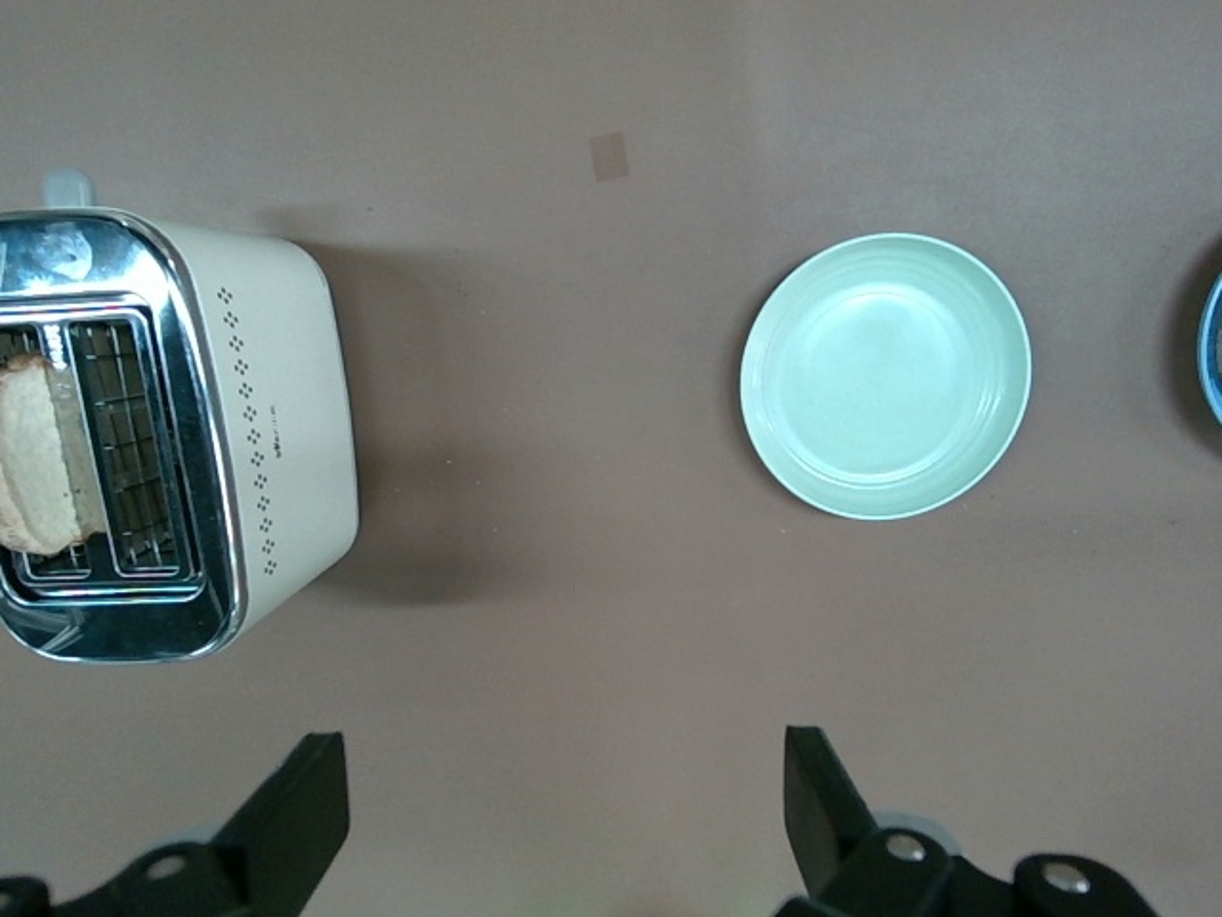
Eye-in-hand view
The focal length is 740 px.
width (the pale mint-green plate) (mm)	200
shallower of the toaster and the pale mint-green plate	toaster
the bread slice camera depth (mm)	382
